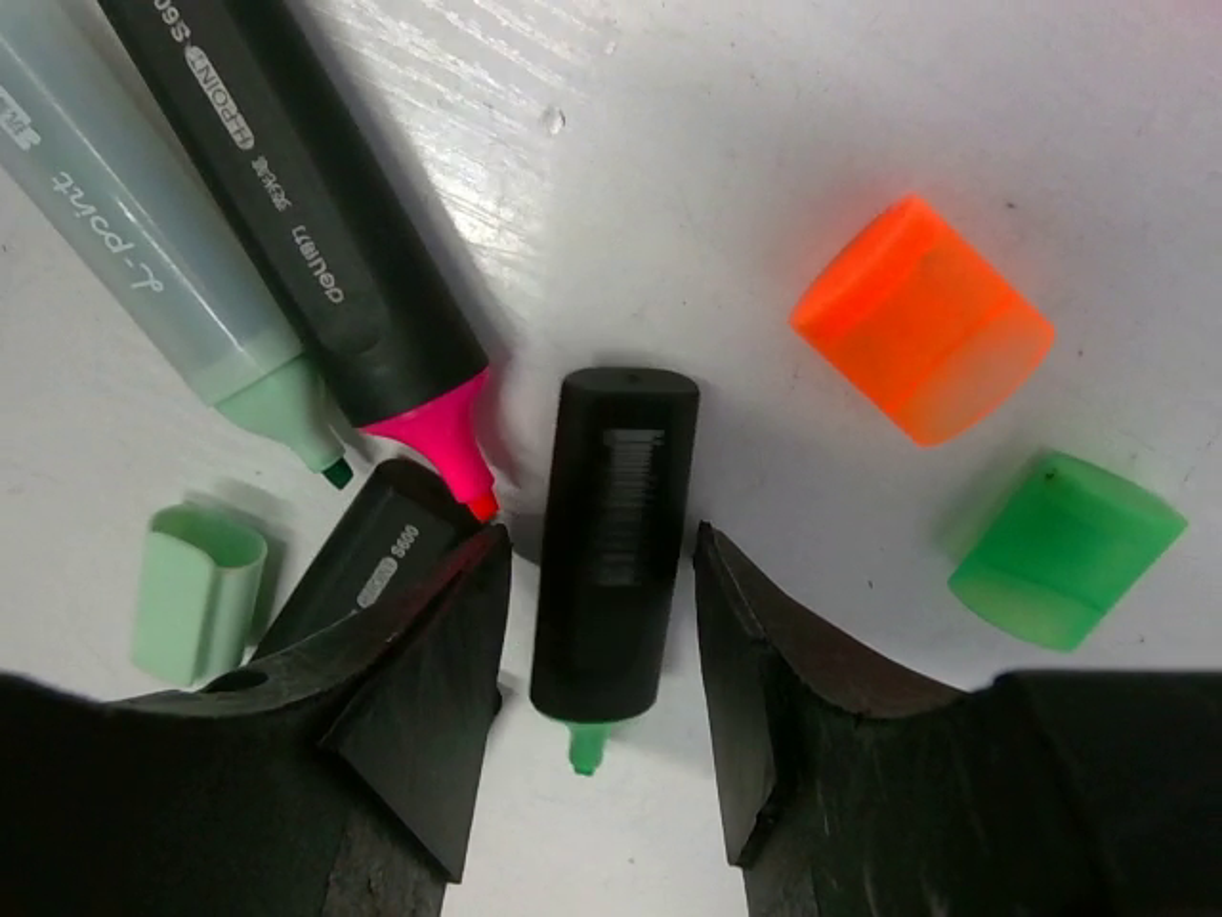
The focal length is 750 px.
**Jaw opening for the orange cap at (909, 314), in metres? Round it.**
0.03 m

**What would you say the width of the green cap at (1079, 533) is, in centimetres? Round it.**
The green cap at (1079, 533): about 3 cm.

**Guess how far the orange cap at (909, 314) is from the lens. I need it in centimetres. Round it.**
Roughly 11 cm.

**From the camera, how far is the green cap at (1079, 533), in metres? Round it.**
The green cap at (1079, 533) sits about 0.13 m away.

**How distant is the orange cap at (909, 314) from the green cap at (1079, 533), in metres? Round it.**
Roughly 0.05 m.

